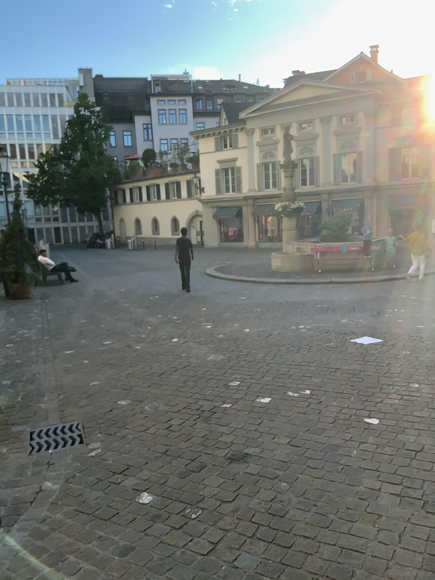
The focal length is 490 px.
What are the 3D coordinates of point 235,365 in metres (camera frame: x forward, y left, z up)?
(4.93, -0.19, -0.82)

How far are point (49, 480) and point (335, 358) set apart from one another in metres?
3.08

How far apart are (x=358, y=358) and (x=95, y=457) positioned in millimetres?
2880

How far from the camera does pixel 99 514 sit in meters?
2.38

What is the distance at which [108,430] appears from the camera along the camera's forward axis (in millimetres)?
3451

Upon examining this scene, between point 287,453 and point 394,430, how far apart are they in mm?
785

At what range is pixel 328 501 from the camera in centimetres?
240

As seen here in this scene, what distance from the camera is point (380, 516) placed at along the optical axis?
7.40ft

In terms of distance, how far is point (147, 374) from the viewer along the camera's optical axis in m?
4.75

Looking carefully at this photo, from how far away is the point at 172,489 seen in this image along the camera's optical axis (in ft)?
8.45

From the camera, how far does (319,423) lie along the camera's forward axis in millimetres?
3355

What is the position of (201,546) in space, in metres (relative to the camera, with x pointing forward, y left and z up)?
(2.10, 0.06, -1.13)

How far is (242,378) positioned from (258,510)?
2148 millimetres

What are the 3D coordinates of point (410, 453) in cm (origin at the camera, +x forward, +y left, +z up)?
(287, -114, -100)

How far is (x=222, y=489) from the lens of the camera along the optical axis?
255 centimetres

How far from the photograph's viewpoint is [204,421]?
3.51 metres
